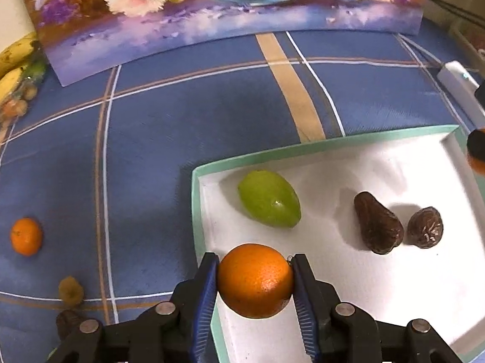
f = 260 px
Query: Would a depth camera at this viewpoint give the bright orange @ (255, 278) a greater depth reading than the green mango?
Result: No
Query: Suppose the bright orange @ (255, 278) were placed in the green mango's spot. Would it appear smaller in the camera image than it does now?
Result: Yes
